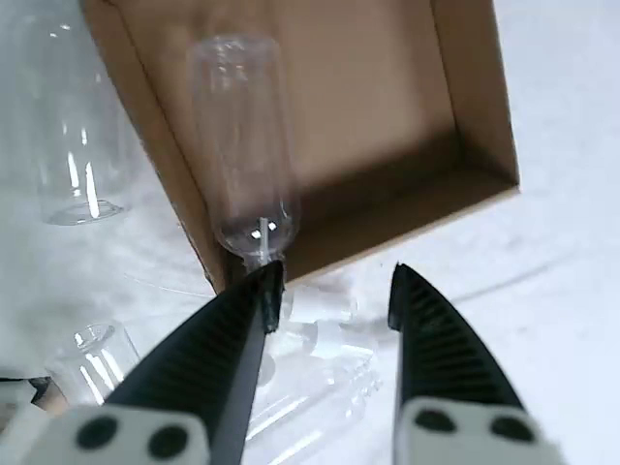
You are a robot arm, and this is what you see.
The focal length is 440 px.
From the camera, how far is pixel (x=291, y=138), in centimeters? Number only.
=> 24.1
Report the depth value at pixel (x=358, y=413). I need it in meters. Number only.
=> 0.299
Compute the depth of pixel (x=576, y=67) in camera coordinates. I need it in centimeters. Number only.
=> 26.8
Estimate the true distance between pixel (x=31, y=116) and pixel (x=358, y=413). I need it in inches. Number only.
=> 10.3
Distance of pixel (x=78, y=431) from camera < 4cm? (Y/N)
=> N
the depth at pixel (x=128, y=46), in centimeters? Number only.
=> 20.3
